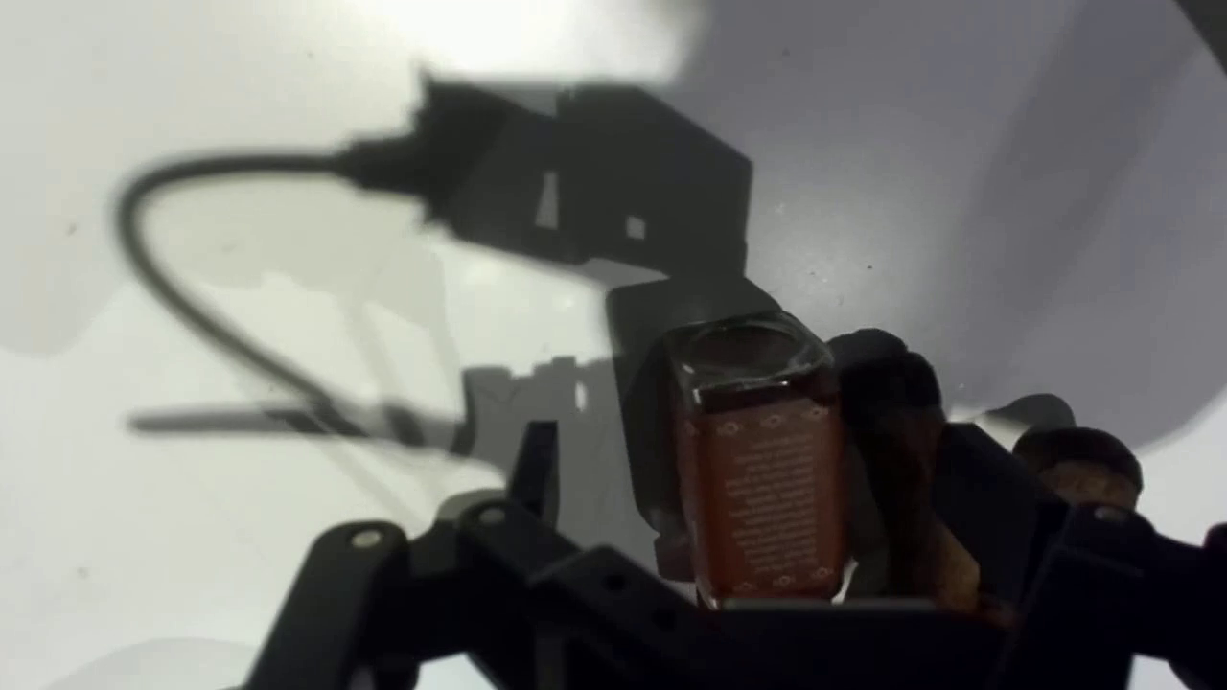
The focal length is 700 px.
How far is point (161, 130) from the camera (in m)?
0.18
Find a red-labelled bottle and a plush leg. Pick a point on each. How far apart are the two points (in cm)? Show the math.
Red-labelled bottle: pixel (761, 498), depth ≈ 19.4 cm
Plush leg: pixel (903, 437), depth ≈ 20.4 cm
Gap across the image ≈ 4.6 cm
Depth gap = 20.4 - 19.4 = 1.0 cm
Total distance = sqrt(gap across the image^2 + depth gap^2) = sqrt(4.6^2 + 1.0^2) = 4.7 cm
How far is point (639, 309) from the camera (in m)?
0.22
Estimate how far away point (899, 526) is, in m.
0.20
